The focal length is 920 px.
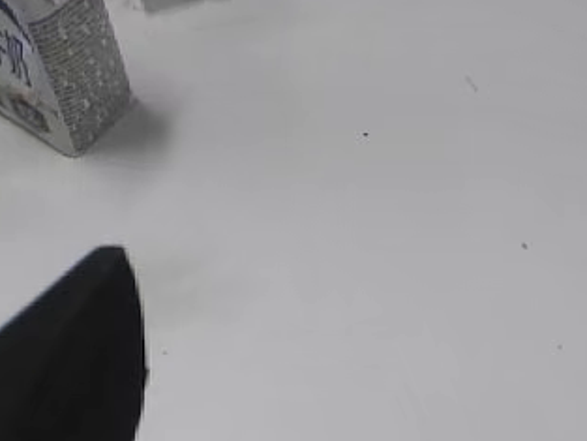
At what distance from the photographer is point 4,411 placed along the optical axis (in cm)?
8.4

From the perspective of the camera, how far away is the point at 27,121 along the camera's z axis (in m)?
0.43

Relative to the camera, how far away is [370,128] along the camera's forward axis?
0.41m

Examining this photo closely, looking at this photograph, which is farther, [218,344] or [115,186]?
[115,186]

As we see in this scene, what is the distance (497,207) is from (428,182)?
0.03 m

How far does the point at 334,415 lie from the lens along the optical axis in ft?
1.14

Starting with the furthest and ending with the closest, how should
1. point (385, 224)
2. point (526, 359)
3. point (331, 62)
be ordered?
point (331, 62), point (385, 224), point (526, 359)

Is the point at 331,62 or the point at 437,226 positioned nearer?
the point at 437,226

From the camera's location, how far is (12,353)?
0.09m

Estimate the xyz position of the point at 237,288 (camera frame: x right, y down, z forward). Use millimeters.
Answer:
(-22, 27, 381)

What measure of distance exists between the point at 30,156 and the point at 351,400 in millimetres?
192

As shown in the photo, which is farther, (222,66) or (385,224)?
(222,66)

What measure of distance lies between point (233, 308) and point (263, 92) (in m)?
0.11

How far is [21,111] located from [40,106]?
0.086ft

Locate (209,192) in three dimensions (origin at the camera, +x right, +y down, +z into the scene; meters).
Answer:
(-0.037, -0.013, 0.409)

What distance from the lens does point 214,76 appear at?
44.6cm

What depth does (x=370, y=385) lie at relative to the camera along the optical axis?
1.147 feet

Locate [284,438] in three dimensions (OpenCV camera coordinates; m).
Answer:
(-0.003, 0.078, 0.346)

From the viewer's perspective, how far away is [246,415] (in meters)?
0.35

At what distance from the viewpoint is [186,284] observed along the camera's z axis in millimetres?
386

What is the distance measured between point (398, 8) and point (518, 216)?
134mm

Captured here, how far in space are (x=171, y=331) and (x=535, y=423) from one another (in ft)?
0.47

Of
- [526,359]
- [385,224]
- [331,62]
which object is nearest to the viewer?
[526,359]
